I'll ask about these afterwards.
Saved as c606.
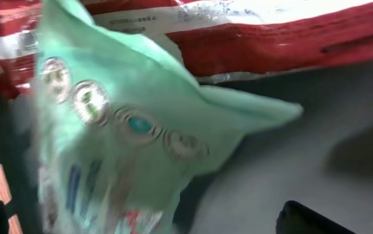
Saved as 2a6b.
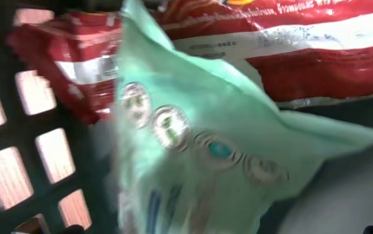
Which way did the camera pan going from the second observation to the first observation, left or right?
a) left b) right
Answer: b) right
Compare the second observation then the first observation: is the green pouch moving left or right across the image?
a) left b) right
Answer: a) left
